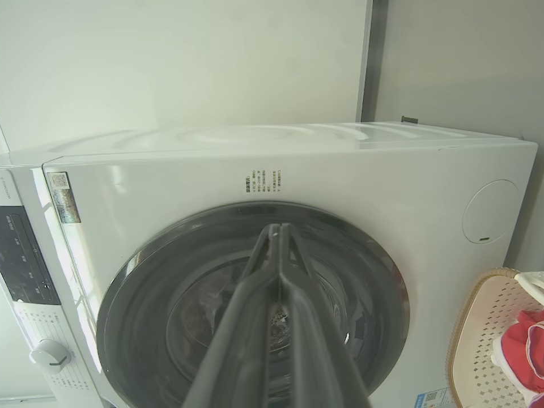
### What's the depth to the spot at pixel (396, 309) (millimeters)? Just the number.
437

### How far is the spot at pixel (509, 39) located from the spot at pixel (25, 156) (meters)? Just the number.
0.833

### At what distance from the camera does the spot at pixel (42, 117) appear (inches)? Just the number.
34.8

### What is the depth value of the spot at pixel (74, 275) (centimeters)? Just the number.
42.7

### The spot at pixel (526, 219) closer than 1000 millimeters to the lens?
yes

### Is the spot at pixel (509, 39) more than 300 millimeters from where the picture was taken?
yes

